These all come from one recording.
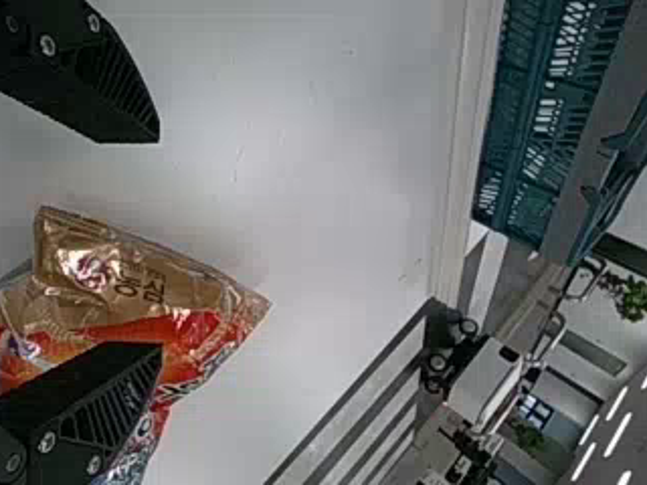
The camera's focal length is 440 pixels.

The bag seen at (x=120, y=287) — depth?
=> It's roughly 8.2 inches from the lens.
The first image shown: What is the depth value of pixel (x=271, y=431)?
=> I'd estimate 20.3 inches.
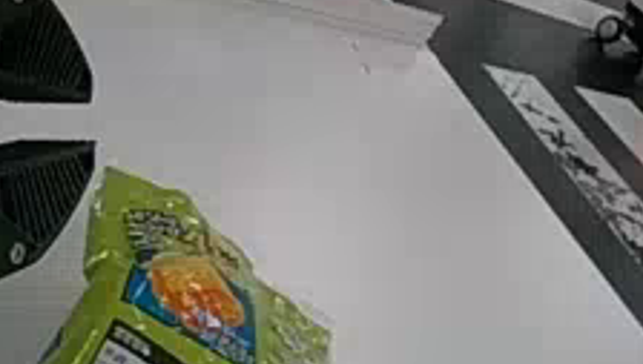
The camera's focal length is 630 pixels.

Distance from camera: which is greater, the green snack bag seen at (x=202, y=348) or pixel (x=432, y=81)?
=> Pixel (x=432, y=81), I'd say.
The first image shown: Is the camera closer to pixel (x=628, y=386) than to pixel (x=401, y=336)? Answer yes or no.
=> No
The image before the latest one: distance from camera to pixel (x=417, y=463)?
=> 260.4 inches, roughly.
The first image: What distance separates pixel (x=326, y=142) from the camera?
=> 13.0 inches.
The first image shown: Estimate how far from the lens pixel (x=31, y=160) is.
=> That's 7.3 inches.
